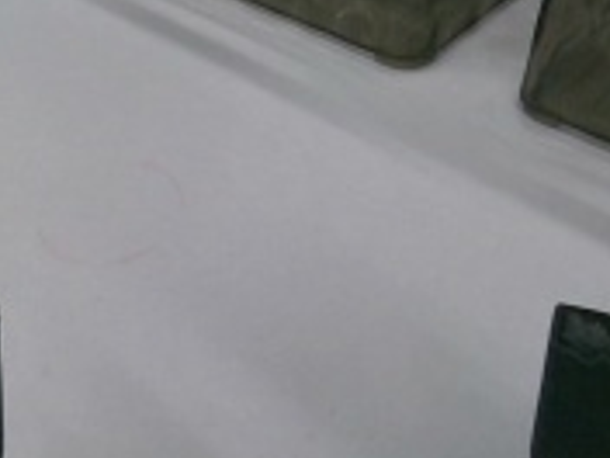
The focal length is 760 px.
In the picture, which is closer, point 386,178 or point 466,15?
point 386,178

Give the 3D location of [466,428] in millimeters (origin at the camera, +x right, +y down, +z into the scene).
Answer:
(31, 39, 151)

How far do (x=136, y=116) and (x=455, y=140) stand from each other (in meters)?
0.092

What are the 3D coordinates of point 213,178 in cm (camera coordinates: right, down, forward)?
(-2.5, -1.3, 20.5)

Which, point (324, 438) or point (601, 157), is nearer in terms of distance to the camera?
point (324, 438)

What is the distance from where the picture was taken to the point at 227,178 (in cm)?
20.4

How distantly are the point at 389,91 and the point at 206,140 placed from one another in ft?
0.182

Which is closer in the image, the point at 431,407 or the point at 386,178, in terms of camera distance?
the point at 431,407

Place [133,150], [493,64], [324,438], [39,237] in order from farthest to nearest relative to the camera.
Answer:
[493,64], [133,150], [39,237], [324,438]

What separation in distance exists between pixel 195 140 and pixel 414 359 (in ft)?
0.302

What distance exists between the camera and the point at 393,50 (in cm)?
23.4

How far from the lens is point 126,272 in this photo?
0.181 meters

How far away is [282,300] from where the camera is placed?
17.5 centimetres

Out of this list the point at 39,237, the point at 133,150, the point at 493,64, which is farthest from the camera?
the point at 493,64

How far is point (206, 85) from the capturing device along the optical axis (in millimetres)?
234

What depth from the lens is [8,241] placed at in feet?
0.622

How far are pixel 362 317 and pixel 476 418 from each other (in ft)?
0.108

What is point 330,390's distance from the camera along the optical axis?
0.517 feet

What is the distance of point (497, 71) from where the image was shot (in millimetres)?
233

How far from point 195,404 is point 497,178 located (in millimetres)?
98

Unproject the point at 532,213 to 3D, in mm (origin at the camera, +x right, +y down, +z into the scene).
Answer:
(54, -3, 193)

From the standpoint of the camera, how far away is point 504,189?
0.652ft

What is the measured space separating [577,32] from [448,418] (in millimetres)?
103
